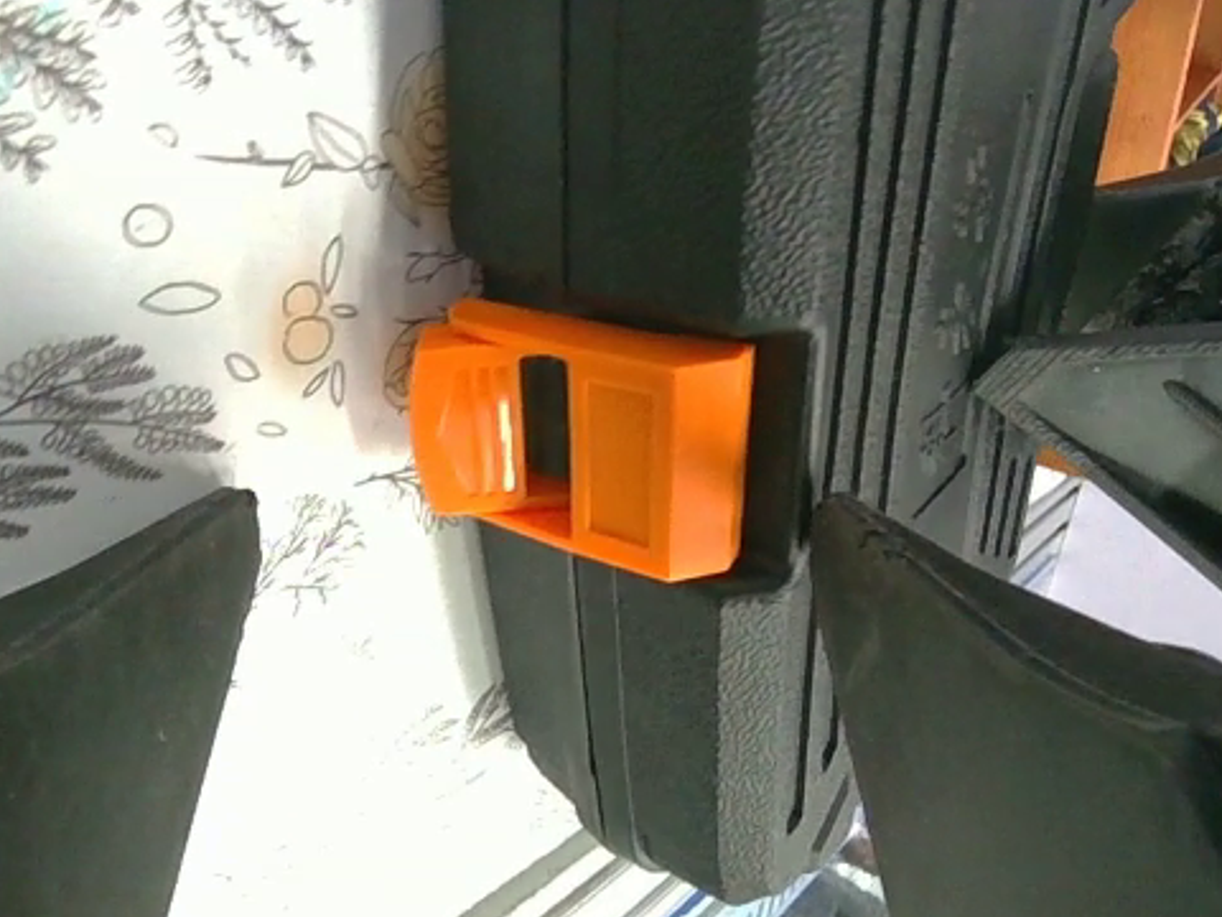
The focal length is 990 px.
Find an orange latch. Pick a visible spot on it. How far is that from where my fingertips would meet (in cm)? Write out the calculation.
Where the fingertips would meet: pixel (529, 511), depth ≈ 14.9 cm
Orange latch: pixel (653, 500), depth ≈ 14.0 cm
Forward = object depth - fingertip depth = 14.0 - 14.9 = -0.9 cm
Right of the fingertips ≈ 1.8 cm
Down from the fingertips ≈ -0.3 cm
Distance = √(forward² + right² + down²) = √((-0.9)² + 1.8² + (-0.3)²) = 2.0 cm
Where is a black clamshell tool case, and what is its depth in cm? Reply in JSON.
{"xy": [782, 16], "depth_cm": 11.3}
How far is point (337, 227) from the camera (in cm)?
15.1
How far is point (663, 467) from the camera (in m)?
0.137
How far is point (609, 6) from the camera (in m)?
0.124
